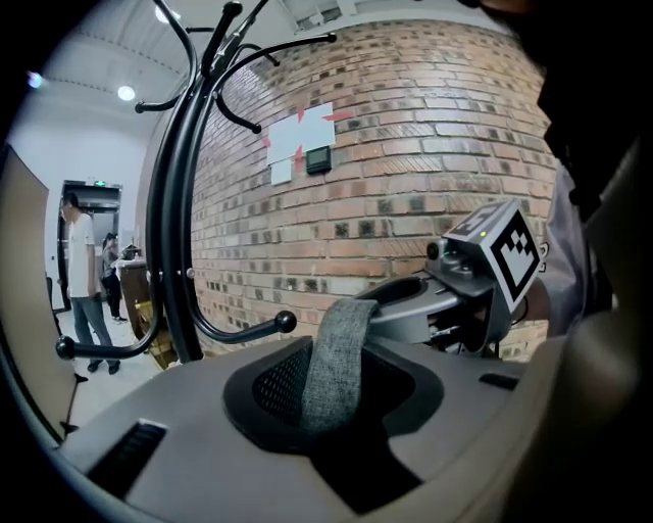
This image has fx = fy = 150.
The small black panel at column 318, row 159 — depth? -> 17.9 inches from the camera.
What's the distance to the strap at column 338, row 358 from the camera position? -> It's about 3.6 inches away.
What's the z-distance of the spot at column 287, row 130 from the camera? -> 19.5 inches, roughly.
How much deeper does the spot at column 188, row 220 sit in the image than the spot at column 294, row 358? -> It's 1.6 inches deeper.
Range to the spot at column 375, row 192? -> Maybe 16.2 inches.
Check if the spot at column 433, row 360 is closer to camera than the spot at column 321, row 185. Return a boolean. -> true
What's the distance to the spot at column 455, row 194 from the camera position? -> 13.0 inches from the camera.
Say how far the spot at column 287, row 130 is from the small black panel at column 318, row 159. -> ~9.2 inches
